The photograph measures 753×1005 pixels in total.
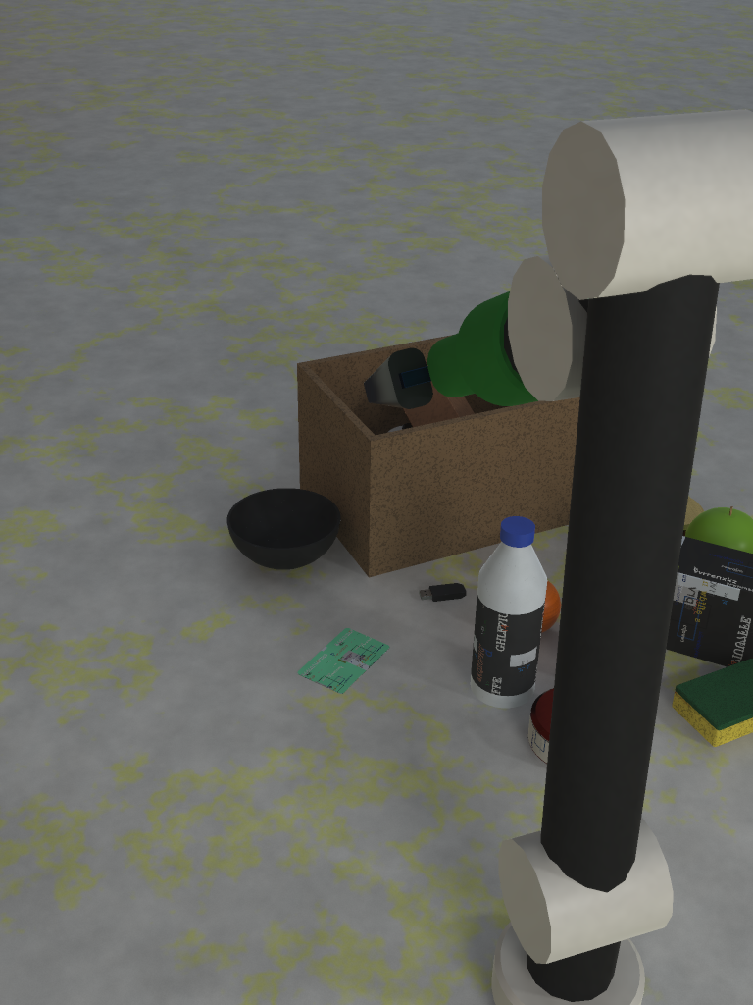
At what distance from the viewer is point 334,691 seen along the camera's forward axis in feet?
3.534

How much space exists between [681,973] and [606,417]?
479 millimetres

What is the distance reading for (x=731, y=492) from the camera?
139.8 cm

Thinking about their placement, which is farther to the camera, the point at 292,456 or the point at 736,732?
the point at 292,456

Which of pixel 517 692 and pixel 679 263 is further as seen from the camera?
pixel 517 692

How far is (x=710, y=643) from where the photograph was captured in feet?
3.644

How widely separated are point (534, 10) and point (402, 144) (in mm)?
2126

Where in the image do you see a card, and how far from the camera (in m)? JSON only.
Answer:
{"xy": [343, 661], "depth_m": 1.114}

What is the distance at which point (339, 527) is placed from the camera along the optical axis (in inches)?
50.57

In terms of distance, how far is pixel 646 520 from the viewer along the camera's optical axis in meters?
0.580

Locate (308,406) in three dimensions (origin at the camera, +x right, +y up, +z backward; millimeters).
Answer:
(-78, 109, -1293)

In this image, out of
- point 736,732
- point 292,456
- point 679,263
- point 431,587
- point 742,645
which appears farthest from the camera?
point 292,456

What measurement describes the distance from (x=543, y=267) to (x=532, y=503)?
0.703 meters

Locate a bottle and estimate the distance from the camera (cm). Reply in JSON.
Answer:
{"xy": [509, 618], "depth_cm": 100.6}

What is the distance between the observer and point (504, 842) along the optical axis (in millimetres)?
752

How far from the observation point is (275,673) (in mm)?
1098

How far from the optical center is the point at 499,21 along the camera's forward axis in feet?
13.988

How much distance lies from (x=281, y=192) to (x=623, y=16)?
261.7cm

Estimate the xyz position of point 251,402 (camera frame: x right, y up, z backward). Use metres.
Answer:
(-0.175, 0.139, -1.581)
